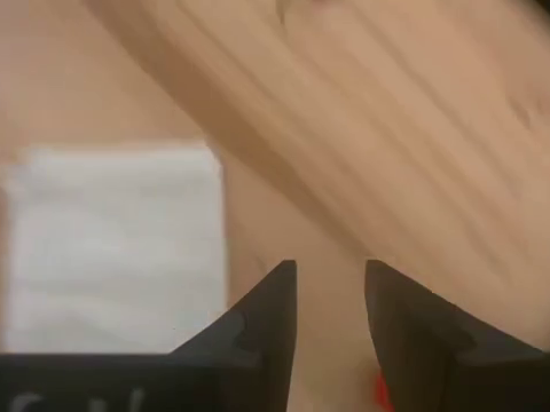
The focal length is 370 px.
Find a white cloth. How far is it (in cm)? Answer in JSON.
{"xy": [116, 263], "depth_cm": 20.8}
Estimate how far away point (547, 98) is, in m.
0.291
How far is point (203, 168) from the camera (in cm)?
22.4
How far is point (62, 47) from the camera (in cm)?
23.1
